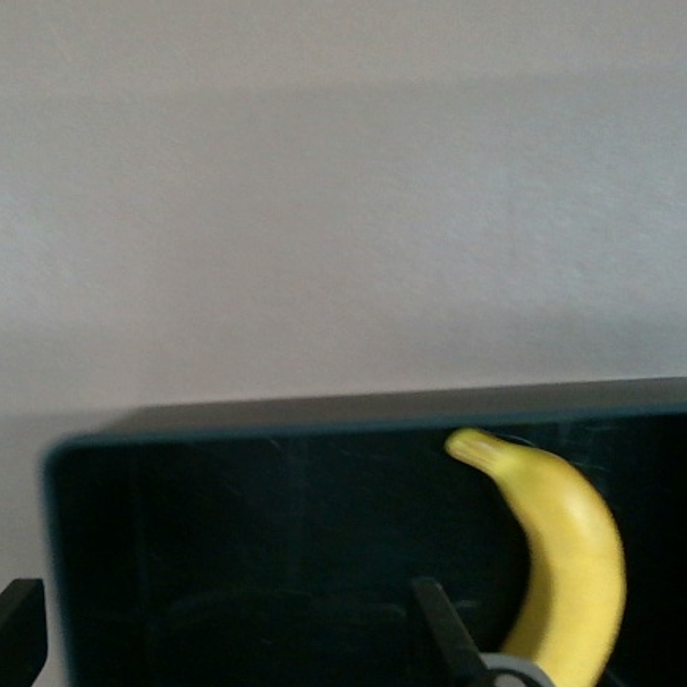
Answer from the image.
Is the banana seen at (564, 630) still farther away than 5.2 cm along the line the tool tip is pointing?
Yes

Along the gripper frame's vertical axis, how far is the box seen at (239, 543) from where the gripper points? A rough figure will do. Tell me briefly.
You'd move 4 cm down.

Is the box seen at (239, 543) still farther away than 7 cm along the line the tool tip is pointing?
Yes

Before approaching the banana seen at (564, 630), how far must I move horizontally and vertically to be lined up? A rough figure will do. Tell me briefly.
Correction is 15 cm right and 6 cm down.

